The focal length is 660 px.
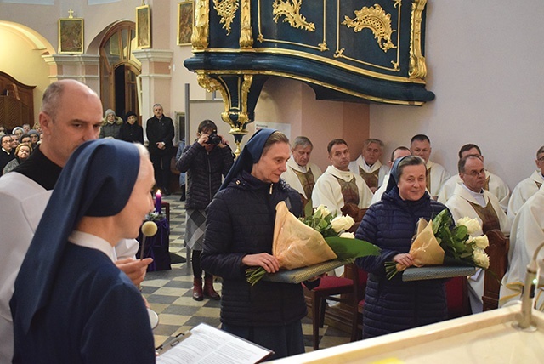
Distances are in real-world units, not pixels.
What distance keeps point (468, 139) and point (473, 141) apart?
0.05 metres

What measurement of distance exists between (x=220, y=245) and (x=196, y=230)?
11.0ft

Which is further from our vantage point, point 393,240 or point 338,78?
point 338,78

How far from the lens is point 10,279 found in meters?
2.30

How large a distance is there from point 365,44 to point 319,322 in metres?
3.32

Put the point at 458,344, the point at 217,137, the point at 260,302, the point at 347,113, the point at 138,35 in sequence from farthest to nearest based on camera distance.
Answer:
1. the point at 138,35
2. the point at 347,113
3. the point at 217,137
4. the point at 260,302
5. the point at 458,344

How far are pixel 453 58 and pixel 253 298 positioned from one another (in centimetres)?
507

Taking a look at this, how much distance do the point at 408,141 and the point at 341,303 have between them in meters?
2.96

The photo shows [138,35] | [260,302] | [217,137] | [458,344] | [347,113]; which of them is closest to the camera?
[458,344]

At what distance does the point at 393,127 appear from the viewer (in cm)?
811

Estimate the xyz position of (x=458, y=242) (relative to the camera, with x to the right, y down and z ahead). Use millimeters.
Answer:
(1023, 333, 3641)

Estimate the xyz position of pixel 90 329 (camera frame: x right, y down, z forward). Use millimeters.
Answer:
(-423, 344, 1549)

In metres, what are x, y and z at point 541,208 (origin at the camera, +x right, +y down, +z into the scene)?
(2.04, 0.20, 5.02)

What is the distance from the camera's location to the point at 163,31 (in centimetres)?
1578

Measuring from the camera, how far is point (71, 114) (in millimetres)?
2535

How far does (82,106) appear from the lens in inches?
101

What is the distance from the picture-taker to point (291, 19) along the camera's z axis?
6.66m

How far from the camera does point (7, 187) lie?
8.02ft

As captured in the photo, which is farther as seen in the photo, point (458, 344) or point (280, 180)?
point (280, 180)

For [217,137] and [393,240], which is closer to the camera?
[393,240]

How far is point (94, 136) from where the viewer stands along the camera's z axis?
8.51 ft

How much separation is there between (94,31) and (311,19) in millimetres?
13428

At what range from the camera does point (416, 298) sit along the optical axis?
12.3ft
